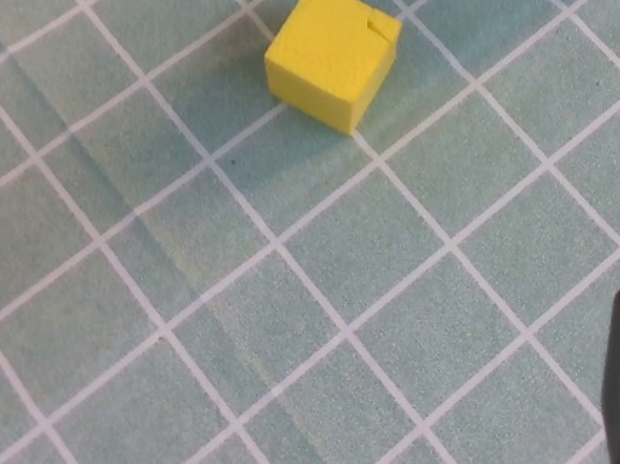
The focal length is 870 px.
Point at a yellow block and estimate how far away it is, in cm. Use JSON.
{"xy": [329, 57], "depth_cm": 30.4}
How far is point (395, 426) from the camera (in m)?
0.298
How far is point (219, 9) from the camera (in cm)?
35.1
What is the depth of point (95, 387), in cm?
30.1
